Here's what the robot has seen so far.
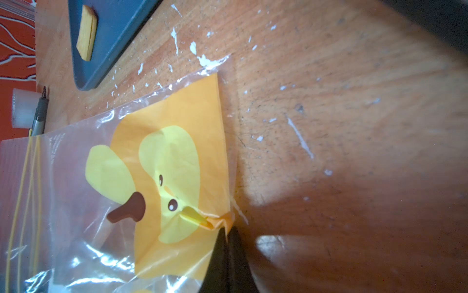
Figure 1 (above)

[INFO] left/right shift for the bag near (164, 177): left 5 centimetres
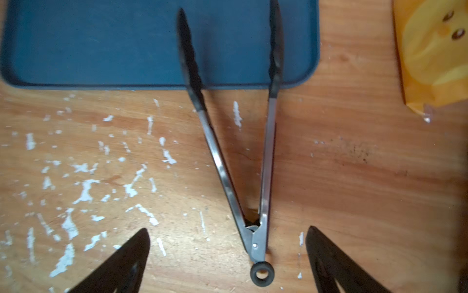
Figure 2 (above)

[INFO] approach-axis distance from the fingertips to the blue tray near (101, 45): 17 centimetres
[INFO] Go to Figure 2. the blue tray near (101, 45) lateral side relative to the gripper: left
